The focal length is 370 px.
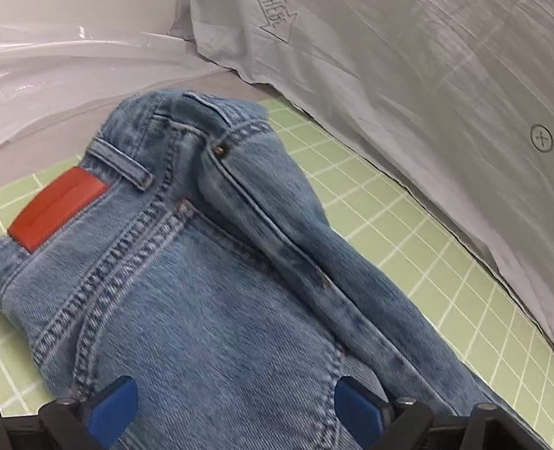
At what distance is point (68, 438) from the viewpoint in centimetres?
6.4

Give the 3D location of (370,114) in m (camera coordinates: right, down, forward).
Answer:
(0.121, -0.145, 0.457)

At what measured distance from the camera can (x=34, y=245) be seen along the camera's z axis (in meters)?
0.17

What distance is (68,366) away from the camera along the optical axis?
0.502ft

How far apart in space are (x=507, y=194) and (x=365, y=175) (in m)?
0.17

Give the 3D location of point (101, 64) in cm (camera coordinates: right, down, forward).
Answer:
(-23.1, -23.5, 44.6)

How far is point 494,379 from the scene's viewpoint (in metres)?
0.28

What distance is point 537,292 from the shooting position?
36.7 cm

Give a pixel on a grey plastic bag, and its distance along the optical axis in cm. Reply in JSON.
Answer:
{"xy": [462, 95], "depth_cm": 36.8}

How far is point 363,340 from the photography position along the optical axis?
18.4 cm

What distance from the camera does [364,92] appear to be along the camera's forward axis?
45.7 centimetres

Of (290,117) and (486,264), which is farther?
(290,117)

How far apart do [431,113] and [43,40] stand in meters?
0.51

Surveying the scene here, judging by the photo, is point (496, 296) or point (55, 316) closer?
point (55, 316)

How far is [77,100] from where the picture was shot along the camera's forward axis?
0.37 meters

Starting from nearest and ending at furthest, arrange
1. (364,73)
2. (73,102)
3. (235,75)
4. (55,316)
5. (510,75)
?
(55,316) → (510,75) → (73,102) → (364,73) → (235,75)

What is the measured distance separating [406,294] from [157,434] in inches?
9.70

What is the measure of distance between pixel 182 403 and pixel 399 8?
450 mm
